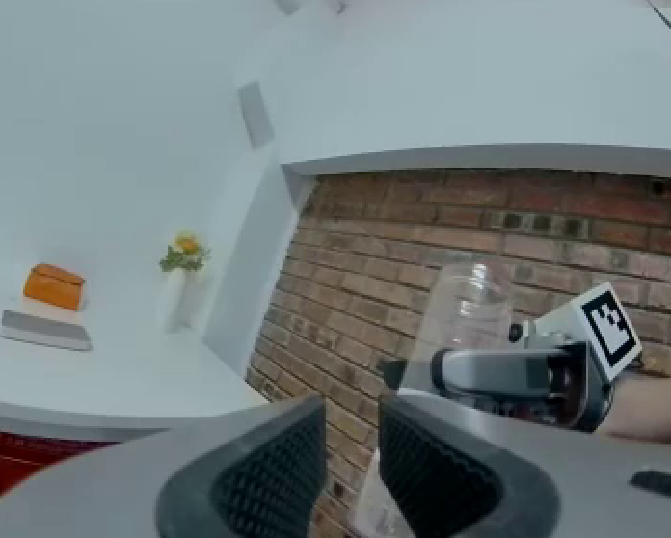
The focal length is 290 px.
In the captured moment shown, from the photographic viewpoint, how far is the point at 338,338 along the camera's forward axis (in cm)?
79.7

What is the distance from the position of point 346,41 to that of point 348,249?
869 millimetres

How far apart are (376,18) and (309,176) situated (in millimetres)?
700

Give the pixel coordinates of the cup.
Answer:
(469,295)

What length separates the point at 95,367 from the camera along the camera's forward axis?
1.500 feet

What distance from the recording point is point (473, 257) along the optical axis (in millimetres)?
621

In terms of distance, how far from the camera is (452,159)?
24.94 inches

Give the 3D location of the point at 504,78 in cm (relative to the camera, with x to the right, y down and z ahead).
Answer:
(38.3, -44.1, 53.2)

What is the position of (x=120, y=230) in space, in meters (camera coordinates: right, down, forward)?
(-0.663, -0.115, 0.787)

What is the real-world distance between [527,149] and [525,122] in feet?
0.187

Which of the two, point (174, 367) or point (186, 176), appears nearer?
point (174, 367)

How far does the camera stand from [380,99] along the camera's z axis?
761 millimetres

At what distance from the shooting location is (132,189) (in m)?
0.791

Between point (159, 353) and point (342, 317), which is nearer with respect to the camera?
point (159, 353)

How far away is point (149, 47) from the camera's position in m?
0.715

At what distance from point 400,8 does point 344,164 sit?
692 mm

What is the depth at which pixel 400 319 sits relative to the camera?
0.697 m
